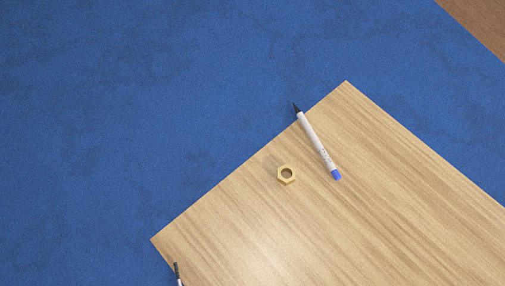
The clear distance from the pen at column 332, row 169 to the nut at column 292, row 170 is 35 mm.
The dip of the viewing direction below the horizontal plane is 63°.
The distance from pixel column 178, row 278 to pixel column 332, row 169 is 192 mm.
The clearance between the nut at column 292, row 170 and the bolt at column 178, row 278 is 131 mm.
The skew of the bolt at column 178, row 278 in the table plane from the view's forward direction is 19°.
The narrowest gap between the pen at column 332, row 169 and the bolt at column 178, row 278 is 183 mm.
